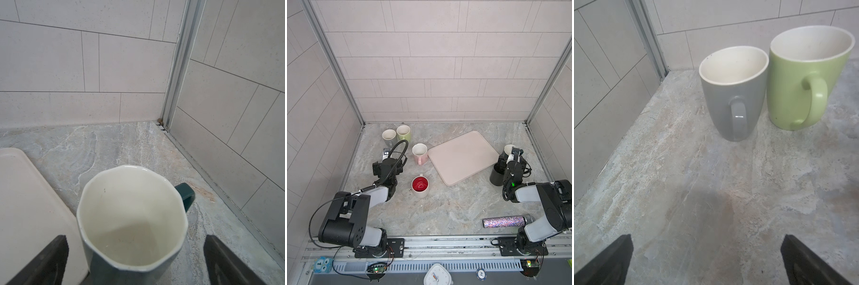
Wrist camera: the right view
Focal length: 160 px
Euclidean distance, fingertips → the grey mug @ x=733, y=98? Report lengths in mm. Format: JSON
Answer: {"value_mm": 130}
